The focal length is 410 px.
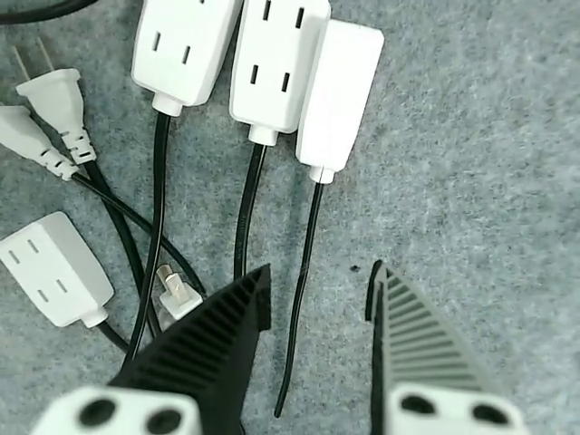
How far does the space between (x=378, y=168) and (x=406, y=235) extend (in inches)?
1.22

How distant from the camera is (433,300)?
179 mm

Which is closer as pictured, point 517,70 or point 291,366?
point 517,70

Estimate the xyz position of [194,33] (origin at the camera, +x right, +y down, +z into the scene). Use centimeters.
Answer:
(-3.1, -6.2, 14.4)

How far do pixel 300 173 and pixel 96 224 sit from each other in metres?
0.097

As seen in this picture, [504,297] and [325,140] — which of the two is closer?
[325,140]

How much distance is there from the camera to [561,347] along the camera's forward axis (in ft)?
0.582

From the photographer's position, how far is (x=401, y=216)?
0.560 feet

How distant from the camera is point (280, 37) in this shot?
0.461 ft

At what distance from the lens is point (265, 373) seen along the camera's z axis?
20.1 centimetres

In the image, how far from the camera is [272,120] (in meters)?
0.149

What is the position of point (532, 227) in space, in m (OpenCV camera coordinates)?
(0.100, 0.006, 0.165)

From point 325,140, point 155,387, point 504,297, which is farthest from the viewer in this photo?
point 504,297

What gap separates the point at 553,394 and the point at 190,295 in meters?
0.168

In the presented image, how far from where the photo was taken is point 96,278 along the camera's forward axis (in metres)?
0.190

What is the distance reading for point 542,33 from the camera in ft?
0.482

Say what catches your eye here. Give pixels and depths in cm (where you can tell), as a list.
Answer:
- thin black cord (298, 298)
- small plug (176, 291): 17.6 cm

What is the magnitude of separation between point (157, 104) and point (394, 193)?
3.96 inches
